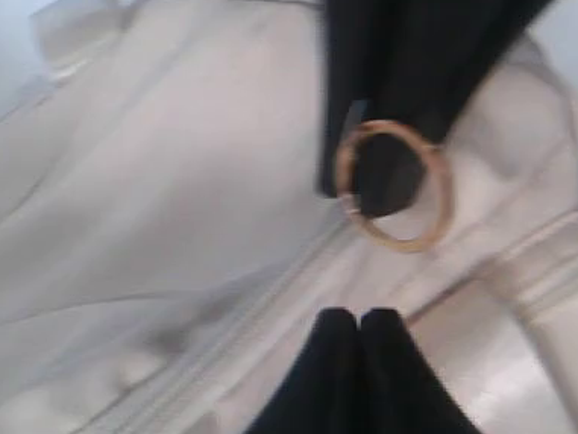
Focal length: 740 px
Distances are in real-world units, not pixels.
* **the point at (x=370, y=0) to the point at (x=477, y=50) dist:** 2.4 centimeters.
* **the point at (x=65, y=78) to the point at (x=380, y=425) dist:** 33.2 centimeters.
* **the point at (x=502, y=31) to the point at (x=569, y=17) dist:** 33.7 centimeters.
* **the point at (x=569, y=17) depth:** 44.7 centimeters.
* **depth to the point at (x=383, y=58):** 15.3 centimeters.
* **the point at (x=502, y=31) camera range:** 14.8 centimeters.
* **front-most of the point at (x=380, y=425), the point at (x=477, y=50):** The point at (x=380, y=425).
